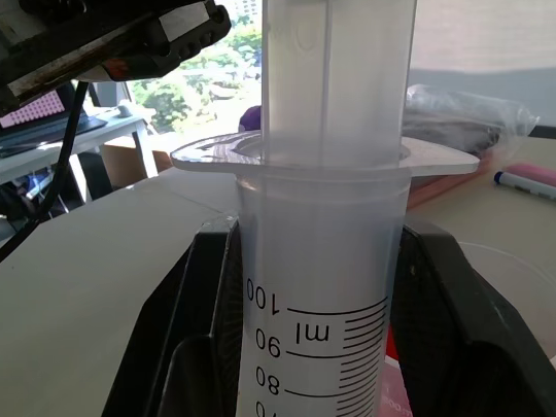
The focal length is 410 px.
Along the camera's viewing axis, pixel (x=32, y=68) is 3.6 inches out.
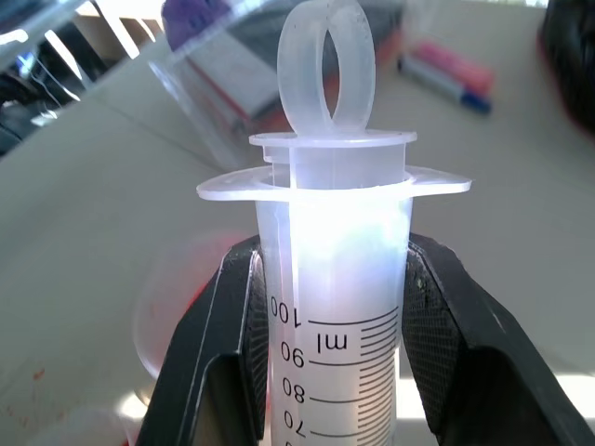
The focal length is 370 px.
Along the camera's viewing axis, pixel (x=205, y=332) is 2.4 inches out.
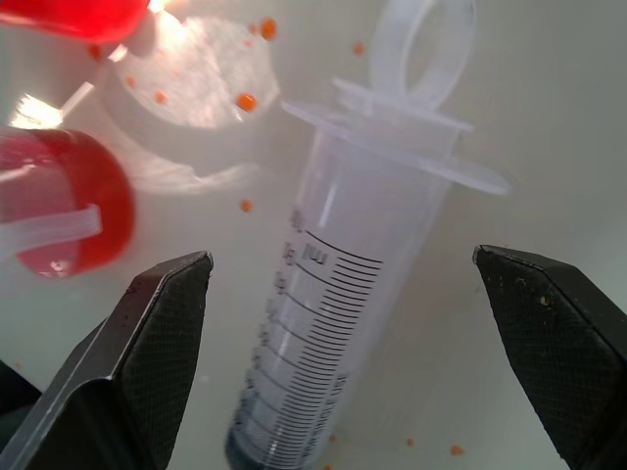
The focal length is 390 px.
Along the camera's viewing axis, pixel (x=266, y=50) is 5.2 inches out.
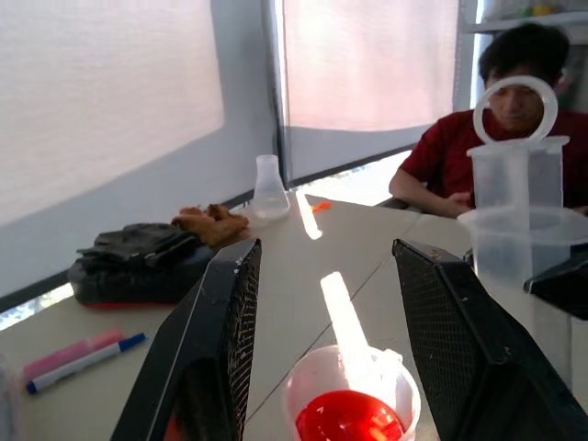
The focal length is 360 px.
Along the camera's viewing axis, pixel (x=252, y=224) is 31.6 inches out.
